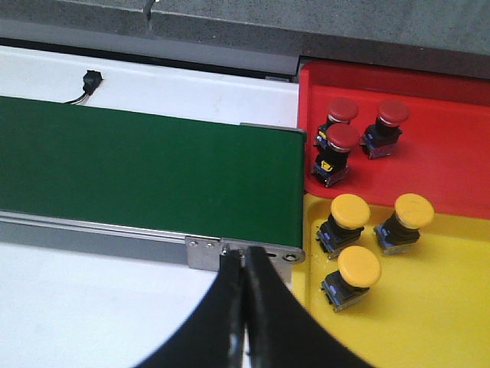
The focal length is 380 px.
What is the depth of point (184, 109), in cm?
55.3
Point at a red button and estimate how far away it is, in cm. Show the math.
Position in the image: (342, 109)
Edge pixels: (328, 109), (357, 109)
Apparent size = 357 - 328 = 29 px
Physical size ≈ 3.5 cm
Distance from the camera = focal length * physical size / apparent size = 380 * 3.5 / 29 = 45.9 cm
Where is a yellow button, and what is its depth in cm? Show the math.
Position in the image: (360, 267)
Edge pixels: (349, 247), (368, 286)
Apparent size = sqrt((368 - 349)^2 + (286 - 247)^2) = 43 px
Physical size ≈ 3.6 cm
Distance from the camera = focal length * physical size / apparent size = 380 * 3.6 / 43 = 31.8 cm
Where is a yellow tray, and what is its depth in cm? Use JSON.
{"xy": [424, 316], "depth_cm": 38.4}
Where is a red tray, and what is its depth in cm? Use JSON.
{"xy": [439, 161], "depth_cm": 51.1}
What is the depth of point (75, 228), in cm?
36.5
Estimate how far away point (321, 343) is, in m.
0.066
